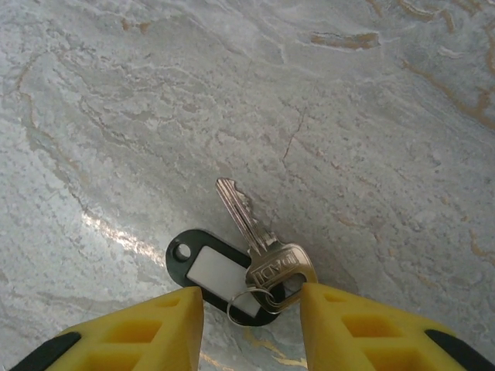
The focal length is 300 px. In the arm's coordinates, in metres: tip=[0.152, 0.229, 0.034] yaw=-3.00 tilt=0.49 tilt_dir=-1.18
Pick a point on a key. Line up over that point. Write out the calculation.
Key: pixel (277, 260)
Spot straight below the gripper: (257, 284)
Gap right in the image ≈ 0.007 m
Gap up in the image ≈ 0.008 m
Image right, in the arm's axes = (cos(yaw), sin(yaw)) = (cos(-3.00), sin(-3.00)) = (-0.990, -0.141)
Image up, in the arm's axes = (-sin(yaw), cos(yaw)) = (0.141, -0.990)
Move = gap right × image right + gap up × image up = 0.007 × (-0.990, -0.141) + 0.008 × (0.141, -0.990) = (-0.006, -0.009) m
New position = tip + move = (0.152, 0.229) + (-0.006, -0.009) = (0.146, 0.220) m
Distance to move = √((-0.006)² + (-0.009)²) = 0.011 m
Already lined up (within 0.02 m)? 0.011 < 0.02, so yes
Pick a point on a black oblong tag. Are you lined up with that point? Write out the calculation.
Black oblong tag: pixel (195, 239)
Spot straight below the gripper: (257, 284)
Gap right in the image ≈ -0.024 m
Gap up in the image ≈ 0.016 m
Image right, in the arm's axes = (cos(yaw), sin(yaw)) = (cos(-3.00), sin(-3.00)) = (-0.990, -0.141)
Image up, in the arm's axes = (-sin(yaw), cos(yaw)) = (0.141, -0.990)
Move = gap right × image right + gap up × image up = -0.024 × (-0.990, -0.141) + 0.016 × (0.141, -0.990) = (0.026, -0.012) m
New position = tip + move = (0.152, 0.229) + (0.026, -0.012) = (0.178, 0.217) m
Distance to move = √(0.026² + (-0.012)²) = 0.029 m
Lined up (within 0.02 m)? 0.029 ≥ 0.02, so no
